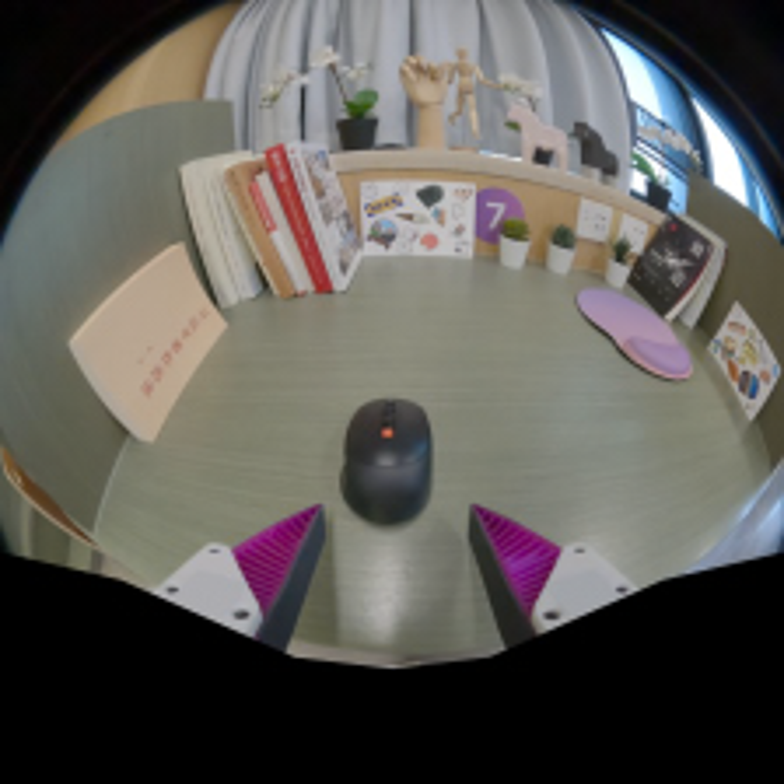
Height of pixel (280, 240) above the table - 9.6 centimetres
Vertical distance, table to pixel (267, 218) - 13.2 centimetres
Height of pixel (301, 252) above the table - 7.2 centimetres
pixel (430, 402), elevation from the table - 0.0 centimetres
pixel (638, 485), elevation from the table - 0.0 centimetres
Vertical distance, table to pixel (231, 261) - 7.5 centimetres
